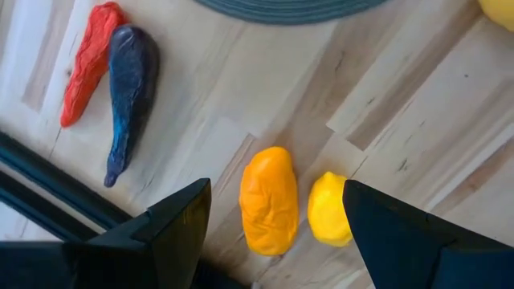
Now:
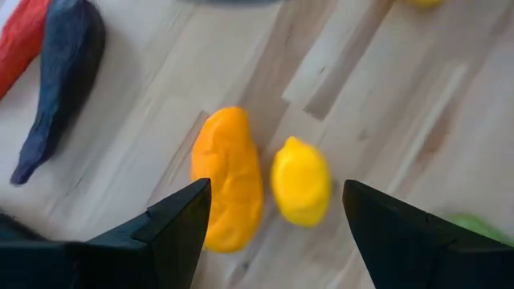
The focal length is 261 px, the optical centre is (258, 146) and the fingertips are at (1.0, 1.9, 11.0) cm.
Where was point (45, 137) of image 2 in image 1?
[122, 156]
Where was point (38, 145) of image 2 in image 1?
[119, 162]
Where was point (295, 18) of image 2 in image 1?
[348, 44]
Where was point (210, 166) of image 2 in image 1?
[255, 204]
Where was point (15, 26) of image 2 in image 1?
[84, 56]
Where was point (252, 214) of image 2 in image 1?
[289, 237]
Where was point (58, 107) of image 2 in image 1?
[129, 134]
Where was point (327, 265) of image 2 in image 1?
[349, 263]
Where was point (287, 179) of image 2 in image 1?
[321, 214]
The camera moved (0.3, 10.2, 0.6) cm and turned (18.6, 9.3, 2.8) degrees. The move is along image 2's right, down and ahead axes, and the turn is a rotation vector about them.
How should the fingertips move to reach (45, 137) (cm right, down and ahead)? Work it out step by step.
Match in image 1: (122, 156)
Lens distortion: small
With the camera's turn undone = (122, 156) rotated by (-18.6, -9.3, -2.8) degrees = (51, 261)
Shift in y = 261 - 137 = 124 px
Pixels from centre = 261 - 146 = 115 px
Depth = (focal length × move down - pixels from centre × move ahead) / shift = (261 × 10.2 - 115 × 0.6) / 124 = (2662.2 - 69) / 124 = 2593.2 / 124 = 20.9 cm
Right of the camera ≈ -17.4 cm
Down from the camera ≈ -0.7 cm
Offset = (right, down, depth) - fingertips = (-17.4, -0.7, 20.9) - (1.0, 1.9, 11.0) = (-18.4, -2.6, 9.9) cm
Between the fingers? no
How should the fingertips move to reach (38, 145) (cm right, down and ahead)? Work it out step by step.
Match in image 1: (119, 162)
Lens distortion: small
With the camera's turn undone = (119, 162) rotated by (-18.6, -9.3, -2.8) degrees = (46, 269)
Shift in y = 269 - 145 = 124 px
Pixels from centre = 269 - 146 = 123 px
Depth = (focal length × move down - pixels from centre × move ahead) / shift = (261 × 10.2 - 123 × 0.6) / 124 = (2662.2 - 73.8) / 124 = 2588.4 / 124 = 20.9 cm
Right of the camera ≈ -17.9 cm
Down from the camera ≈ -0.1 cm
Offset = (right, down, depth) - fingertips = (-17.9, -0.1, 20.9) - (1.0, 1.9, 11.0) = (-18.9, -2.0, 9.9) cm
Between the fingers? no
